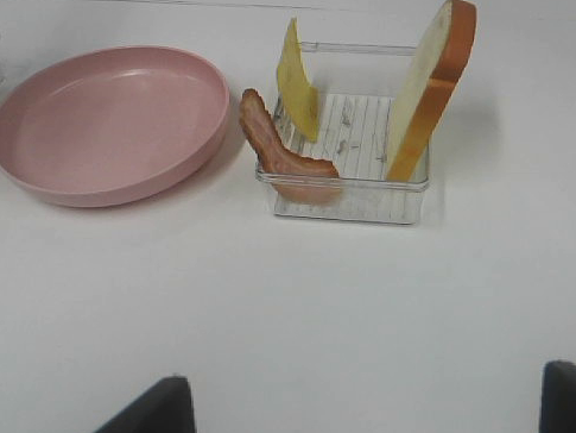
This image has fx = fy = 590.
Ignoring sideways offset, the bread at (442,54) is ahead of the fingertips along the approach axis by 33.7 cm.
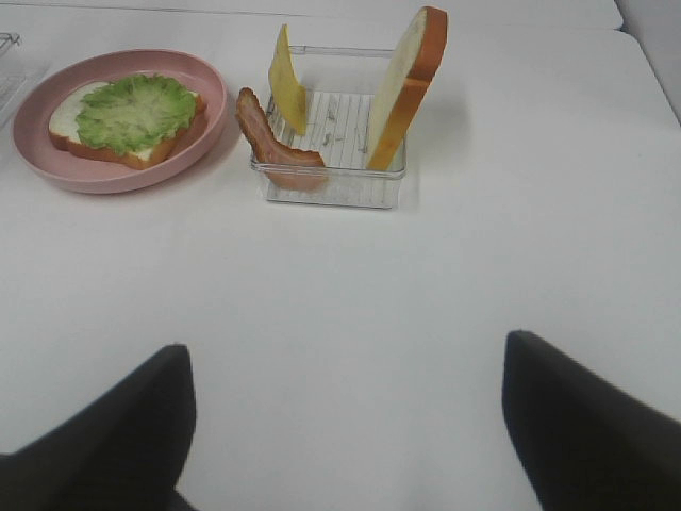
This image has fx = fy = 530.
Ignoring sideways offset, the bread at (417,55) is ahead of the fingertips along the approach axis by 33.7 cm.
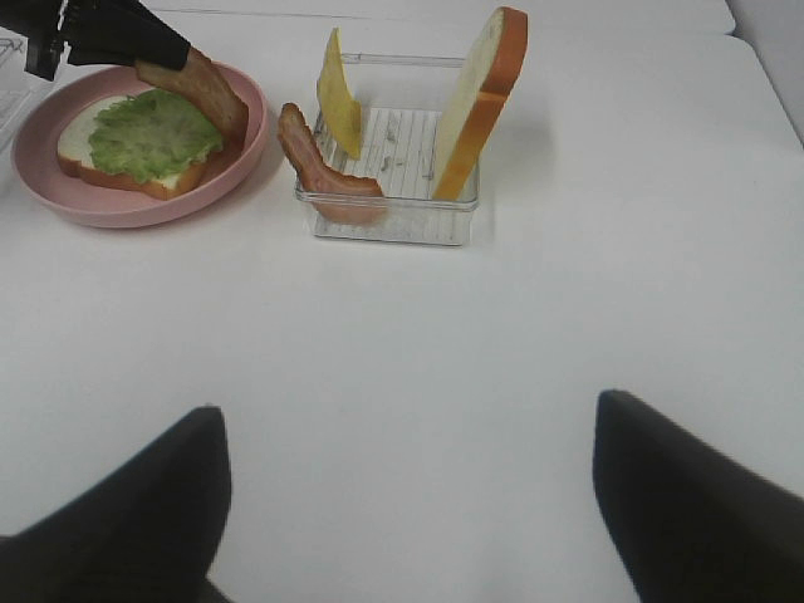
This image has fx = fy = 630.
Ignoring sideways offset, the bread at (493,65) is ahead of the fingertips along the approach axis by 33.7 cm.
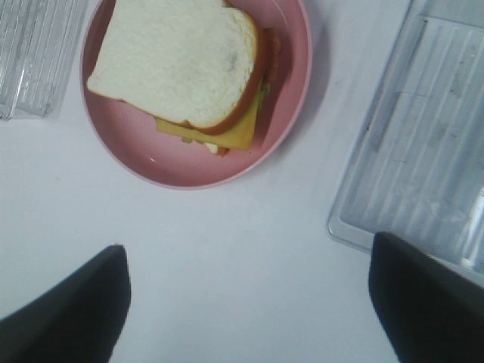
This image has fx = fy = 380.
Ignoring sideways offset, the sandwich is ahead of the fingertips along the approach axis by 19.4 cm.
